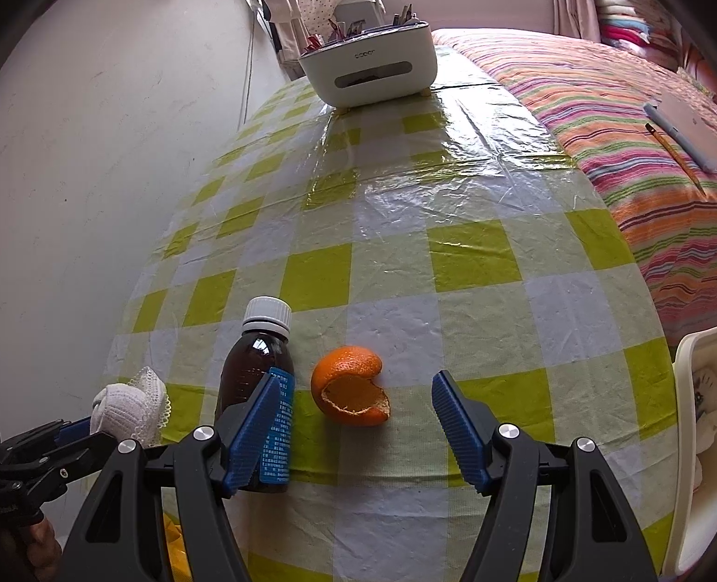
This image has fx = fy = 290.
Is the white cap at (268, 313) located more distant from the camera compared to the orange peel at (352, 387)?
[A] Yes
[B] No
A
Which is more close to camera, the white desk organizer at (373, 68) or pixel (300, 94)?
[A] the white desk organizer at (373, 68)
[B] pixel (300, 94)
A
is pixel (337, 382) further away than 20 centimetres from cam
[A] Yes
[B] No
B
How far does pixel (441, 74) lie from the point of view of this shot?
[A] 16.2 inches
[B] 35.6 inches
A
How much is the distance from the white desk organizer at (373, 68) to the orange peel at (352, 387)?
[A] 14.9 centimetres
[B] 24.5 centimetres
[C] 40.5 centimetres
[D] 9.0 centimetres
C
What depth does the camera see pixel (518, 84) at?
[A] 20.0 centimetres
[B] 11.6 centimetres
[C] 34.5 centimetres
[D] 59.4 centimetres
C
